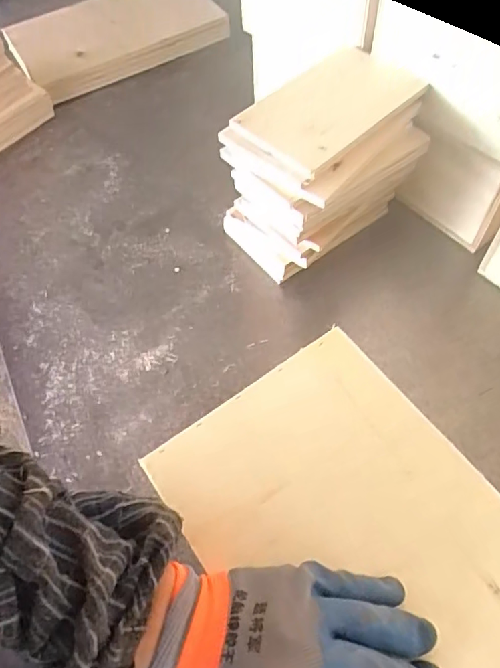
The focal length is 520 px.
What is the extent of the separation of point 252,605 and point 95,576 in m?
0.09

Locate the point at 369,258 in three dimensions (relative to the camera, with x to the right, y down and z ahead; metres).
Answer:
(0.153, -0.096, 0.669)

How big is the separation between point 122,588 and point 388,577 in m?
0.18

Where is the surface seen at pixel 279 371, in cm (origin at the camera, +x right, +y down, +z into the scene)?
(2.5, 3.1, 44.2)

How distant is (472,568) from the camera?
0.35 metres

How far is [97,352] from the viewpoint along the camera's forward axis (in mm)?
609

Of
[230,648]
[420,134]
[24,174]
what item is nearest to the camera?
[230,648]

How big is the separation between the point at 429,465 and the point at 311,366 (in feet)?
0.39

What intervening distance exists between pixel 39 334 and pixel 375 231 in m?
0.45

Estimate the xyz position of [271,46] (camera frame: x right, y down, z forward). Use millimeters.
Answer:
(35, -460, 838)

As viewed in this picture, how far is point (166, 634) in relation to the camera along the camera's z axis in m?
0.31

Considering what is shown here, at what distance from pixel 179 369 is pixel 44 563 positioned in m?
0.32

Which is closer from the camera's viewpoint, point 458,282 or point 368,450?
point 368,450

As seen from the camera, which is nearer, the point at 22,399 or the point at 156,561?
the point at 156,561

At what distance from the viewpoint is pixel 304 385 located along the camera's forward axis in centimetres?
43.6

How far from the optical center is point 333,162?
523 millimetres

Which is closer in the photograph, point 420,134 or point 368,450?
point 368,450

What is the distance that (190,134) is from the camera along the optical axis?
2.652ft

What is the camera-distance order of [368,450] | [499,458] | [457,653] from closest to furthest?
[457,653], [368,450], [499,458]

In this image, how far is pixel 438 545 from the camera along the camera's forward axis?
365mm

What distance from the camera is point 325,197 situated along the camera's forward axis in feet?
1.71

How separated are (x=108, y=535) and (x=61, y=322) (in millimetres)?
366

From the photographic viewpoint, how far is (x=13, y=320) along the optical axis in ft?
2.11
